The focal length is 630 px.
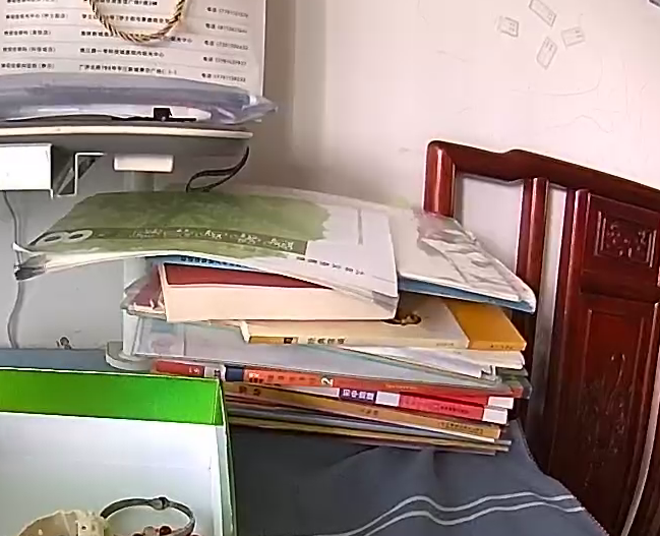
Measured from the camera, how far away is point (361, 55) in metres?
0.695

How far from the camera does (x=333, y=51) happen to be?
68.5 centimetres

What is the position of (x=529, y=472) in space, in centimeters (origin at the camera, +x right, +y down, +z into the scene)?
(18.2, 16.3, 51.1)

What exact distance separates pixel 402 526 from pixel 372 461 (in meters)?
0.079

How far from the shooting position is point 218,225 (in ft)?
1.485

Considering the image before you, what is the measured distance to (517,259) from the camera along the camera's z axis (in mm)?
803

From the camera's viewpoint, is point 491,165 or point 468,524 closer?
point 468,524

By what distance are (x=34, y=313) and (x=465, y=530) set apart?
0.507m

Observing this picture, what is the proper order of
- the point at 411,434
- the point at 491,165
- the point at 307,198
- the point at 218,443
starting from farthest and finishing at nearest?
the point at 491,165
the point at 307,198
the point at 411,434
the point at 218,443

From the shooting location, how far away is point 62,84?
1.299ft

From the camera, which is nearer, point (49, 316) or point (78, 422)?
point (78, 422)

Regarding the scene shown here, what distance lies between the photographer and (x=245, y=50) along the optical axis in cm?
54.7

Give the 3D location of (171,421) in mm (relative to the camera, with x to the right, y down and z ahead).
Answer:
(-110, 107, 419)

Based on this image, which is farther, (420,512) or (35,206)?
(35,206)

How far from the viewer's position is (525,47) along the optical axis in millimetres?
753

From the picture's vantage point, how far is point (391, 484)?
432 mm

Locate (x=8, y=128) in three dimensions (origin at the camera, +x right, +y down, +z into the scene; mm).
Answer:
(-187, -94, 343)

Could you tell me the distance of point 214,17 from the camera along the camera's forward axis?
522 millimetres

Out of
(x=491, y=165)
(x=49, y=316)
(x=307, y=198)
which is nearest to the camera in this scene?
(x=307, y=198)

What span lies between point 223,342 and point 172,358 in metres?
0.042

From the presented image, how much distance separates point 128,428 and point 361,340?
0.182 metres

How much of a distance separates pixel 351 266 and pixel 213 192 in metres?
0.197

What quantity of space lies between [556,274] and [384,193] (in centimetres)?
26.9
